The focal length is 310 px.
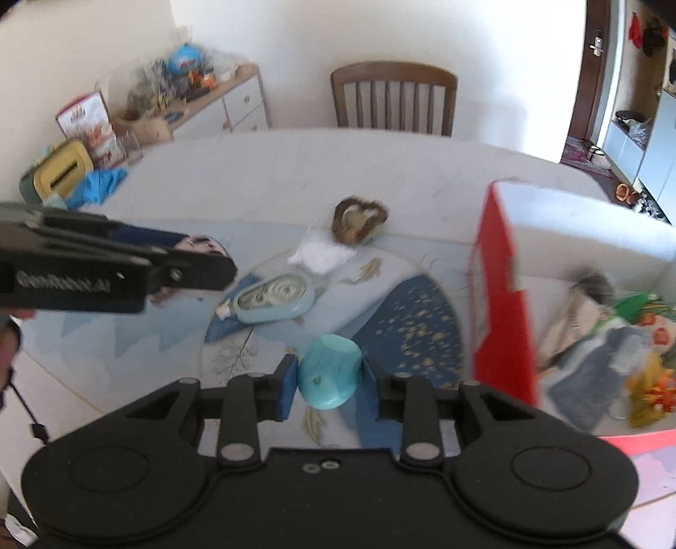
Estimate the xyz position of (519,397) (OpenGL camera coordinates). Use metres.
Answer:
(0.098, -0.057, -0.136)

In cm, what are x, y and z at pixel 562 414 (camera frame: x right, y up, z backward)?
(16.1, -8.8, -16.2)

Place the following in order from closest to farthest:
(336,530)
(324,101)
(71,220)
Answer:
1. (336,530)
2. (71,220)
3. (324,101)

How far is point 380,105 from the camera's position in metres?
1.036

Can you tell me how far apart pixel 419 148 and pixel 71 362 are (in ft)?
2.046

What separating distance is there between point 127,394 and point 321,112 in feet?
4.090

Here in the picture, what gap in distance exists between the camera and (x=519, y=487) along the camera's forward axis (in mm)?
40

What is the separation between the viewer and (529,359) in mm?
137

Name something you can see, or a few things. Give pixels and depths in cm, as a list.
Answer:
- blue case [275,298]: 30.1 cm
- blue printed mat [127,338]: 30.5 cm
- brown heart basket [359,218]: 35.9 cm
- white bench [262,169]: 49.4 cm
- white cloth [323,254]: 33.1 cm
- wooden chair [393,97]: 100.2 cm

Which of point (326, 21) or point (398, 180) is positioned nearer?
point (398, 180)

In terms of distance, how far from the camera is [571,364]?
193 millimetres

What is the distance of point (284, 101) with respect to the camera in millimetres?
1148

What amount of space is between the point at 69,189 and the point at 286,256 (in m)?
0.669

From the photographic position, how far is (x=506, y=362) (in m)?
0.168

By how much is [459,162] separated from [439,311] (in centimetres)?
30.0

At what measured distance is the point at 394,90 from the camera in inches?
38.51

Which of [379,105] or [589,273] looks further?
[379,105]

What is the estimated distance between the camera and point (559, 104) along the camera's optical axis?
833 mm
